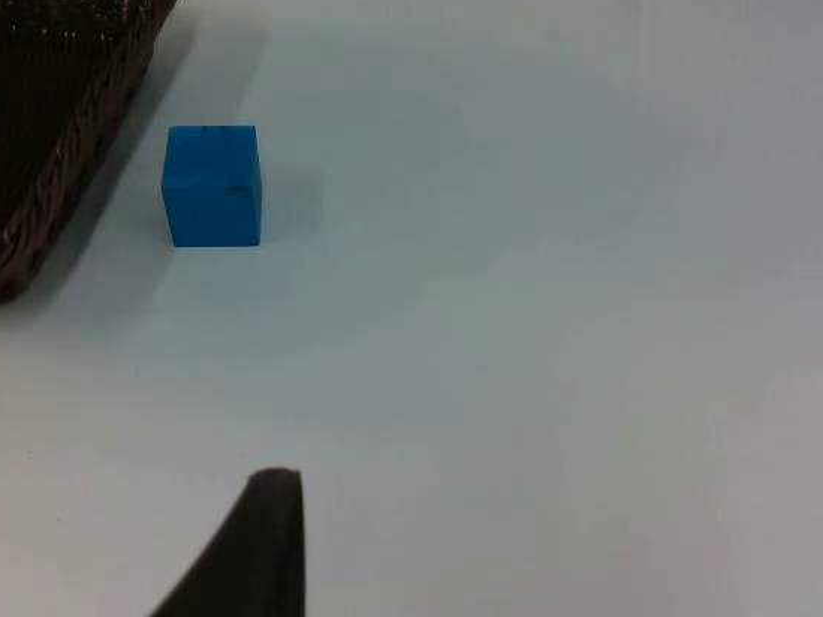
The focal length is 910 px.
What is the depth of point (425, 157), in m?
0.547
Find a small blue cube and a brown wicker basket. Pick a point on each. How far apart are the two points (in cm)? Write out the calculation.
Small blue cube: at (213, 168), depth ≈ 47.3 cm
Brown wicker basket: at (26, 29), depth ≈ 59.0 cm
Gap in the image plane ≈ 17.1 cm
Depth gap = 59.0 - 47.3 = 11.7 cm
Total distance = √(gap in the image plane² + depth gap²) = √(17.1² + 11.7²) = 20.7 cm
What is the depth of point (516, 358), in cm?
45.4
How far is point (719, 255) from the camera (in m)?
0.501
